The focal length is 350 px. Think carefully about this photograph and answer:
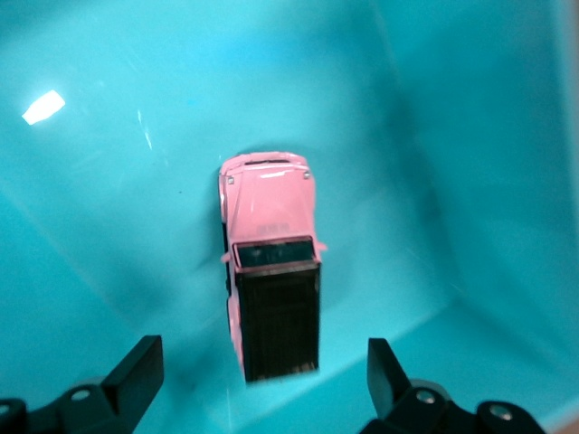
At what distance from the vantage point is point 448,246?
246 millimetres

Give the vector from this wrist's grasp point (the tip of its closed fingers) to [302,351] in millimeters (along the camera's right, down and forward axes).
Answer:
(17, 15, 33)

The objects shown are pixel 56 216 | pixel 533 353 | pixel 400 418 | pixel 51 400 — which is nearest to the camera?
pixel 400 418

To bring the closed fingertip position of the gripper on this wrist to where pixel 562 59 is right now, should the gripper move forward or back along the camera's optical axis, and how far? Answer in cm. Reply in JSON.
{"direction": "back", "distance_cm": 3.7}

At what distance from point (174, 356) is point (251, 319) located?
0.286 feet

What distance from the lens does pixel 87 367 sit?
0.182 metres

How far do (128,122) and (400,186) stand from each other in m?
0.166

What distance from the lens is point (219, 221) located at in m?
0.212

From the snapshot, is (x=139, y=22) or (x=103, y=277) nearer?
(x=139, y=22)

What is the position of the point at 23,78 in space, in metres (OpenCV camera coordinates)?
(-0.127, -0.067, 0.165)

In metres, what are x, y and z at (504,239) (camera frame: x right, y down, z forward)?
(0.120, 0.012, 0.197)

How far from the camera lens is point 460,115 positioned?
7.17 inches

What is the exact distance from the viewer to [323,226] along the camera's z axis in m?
0.226

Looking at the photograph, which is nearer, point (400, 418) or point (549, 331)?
point (400, 418)

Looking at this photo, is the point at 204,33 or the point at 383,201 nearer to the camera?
the point at 204,33

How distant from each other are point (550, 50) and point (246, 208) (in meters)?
0.147

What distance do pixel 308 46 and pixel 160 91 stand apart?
8.3cm

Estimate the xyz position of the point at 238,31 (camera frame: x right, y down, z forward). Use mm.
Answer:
(-28, -97, 180)

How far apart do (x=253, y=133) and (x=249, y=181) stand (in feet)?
0.097

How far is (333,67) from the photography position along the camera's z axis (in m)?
0.196

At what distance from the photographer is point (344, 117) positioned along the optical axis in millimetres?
206

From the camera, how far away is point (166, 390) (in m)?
0.232

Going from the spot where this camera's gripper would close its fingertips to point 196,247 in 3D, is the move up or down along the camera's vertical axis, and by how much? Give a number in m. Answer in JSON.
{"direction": "up", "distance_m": 0.042}

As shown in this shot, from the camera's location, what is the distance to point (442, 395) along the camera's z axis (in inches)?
4.14

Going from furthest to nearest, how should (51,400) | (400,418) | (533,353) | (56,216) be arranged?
(533,353) → (56,216) → (51,400) → (400,418)

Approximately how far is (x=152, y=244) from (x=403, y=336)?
191 mm

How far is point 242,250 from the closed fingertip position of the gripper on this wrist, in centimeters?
5.0
